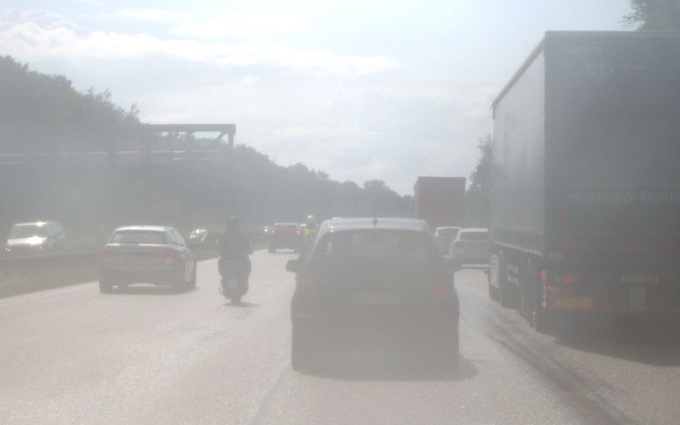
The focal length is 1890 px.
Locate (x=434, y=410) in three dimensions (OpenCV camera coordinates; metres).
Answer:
(0.77, 1.62, 15.51)

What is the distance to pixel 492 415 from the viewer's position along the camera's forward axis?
1531cm

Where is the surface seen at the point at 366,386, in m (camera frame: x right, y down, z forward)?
(0.25, 1.65, 18.02)

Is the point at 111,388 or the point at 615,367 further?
the point at 615,367

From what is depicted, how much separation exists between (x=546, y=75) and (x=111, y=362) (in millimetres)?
6553

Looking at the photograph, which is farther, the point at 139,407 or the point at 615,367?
the point at 615,367

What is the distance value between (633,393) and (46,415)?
18.0 feet

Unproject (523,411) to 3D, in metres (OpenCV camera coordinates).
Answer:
(1.51, 1.62, 15.46)

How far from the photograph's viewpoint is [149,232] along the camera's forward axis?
41019 millimetres

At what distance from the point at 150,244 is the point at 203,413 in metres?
25.6

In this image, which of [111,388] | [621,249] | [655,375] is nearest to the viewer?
[111,388]

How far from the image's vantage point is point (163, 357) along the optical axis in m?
21.7

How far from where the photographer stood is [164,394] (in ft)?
55.5

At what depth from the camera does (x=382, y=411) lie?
15.6m

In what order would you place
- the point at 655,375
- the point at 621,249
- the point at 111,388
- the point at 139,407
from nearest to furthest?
the point at 139,407, the point at 111,388, the point at 655,375, the point at 621,249

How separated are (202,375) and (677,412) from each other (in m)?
5.46

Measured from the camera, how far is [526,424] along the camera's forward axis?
571 inches

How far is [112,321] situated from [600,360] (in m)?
10.4

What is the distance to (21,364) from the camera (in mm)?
20401

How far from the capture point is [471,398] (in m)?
16.5

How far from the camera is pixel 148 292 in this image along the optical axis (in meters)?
41.2

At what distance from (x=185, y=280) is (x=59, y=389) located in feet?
76.7

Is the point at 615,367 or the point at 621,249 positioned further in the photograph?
the point at 621,249
